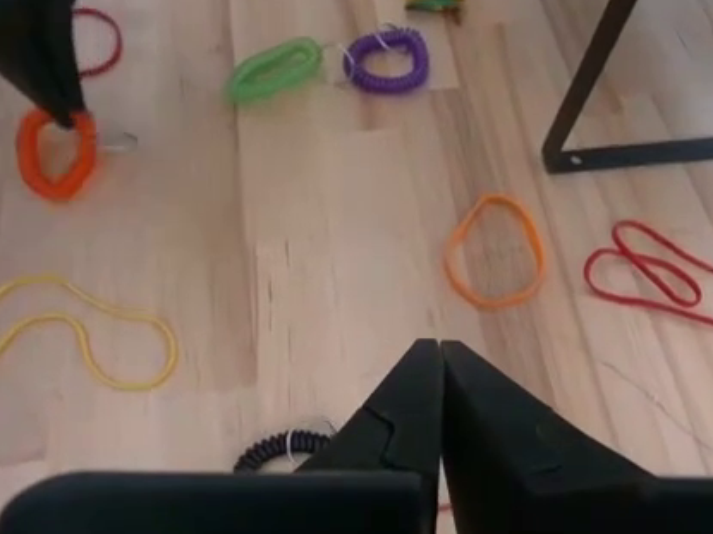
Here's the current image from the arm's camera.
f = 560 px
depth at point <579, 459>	6 centimeters.
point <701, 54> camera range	35 centimeters.
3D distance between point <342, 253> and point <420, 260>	4 centimeters.
